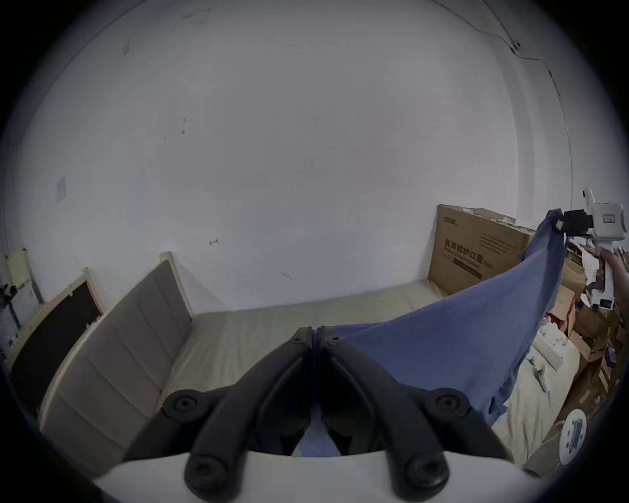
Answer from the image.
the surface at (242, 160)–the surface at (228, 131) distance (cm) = 15.7
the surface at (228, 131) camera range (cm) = 64.8
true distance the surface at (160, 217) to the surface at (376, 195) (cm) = 109.4
